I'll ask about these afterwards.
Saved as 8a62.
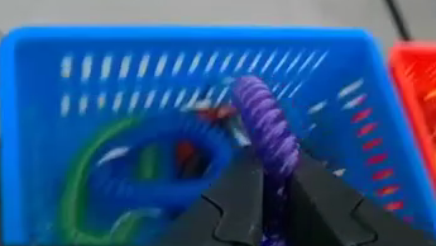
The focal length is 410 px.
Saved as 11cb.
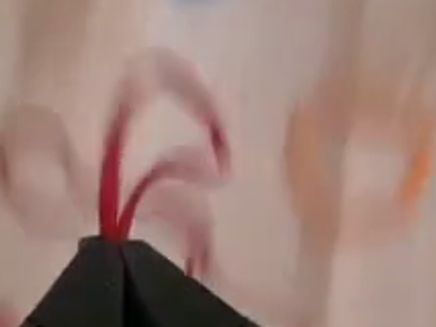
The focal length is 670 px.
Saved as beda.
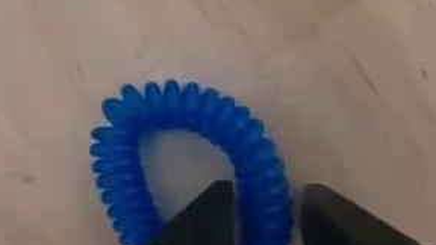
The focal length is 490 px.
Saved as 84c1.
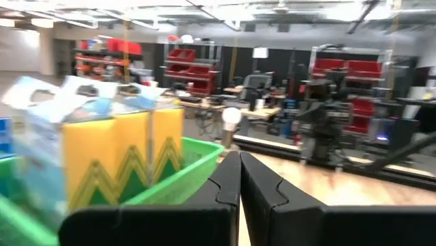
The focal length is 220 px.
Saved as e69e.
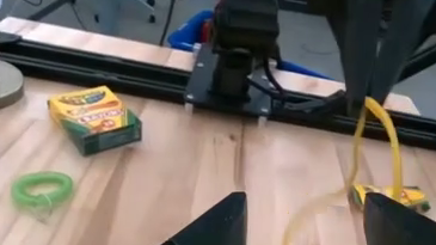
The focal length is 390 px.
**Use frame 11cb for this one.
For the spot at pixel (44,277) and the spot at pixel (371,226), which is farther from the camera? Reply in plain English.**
The farther one is the spot at pixel (371,226).

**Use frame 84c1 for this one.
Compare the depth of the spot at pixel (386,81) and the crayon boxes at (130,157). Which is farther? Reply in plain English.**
The spot at pixel (386,81) is further.

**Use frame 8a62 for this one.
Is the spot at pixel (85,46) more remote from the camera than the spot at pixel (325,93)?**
No.

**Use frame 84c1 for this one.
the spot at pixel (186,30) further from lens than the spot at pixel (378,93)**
Yes.

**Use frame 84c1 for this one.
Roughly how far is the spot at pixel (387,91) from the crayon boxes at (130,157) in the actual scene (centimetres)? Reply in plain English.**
452.0 cm or so.

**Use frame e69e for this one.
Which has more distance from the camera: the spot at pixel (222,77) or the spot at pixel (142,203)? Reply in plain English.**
The farther one is the spot at pixel (222,77).

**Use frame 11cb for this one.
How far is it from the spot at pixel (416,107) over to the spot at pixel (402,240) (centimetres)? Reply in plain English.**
Best guess: 5.9 cm.

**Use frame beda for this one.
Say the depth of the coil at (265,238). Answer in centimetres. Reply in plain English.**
Somewhere near 10.1 cm.

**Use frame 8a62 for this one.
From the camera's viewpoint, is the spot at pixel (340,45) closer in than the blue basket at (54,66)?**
No.

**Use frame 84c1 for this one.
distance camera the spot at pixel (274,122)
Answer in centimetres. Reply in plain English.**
225.6 cm from the camera.

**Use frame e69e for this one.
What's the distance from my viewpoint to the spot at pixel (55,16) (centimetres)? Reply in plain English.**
I'd say 287.8 cm.

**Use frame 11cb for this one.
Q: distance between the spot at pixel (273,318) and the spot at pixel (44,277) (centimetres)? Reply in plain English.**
Somewhere around 8.5 cm.

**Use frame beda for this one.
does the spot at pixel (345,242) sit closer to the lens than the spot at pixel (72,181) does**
Yes.

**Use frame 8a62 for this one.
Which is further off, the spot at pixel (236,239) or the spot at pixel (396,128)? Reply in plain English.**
My answer is the spot at pixel (396,128).

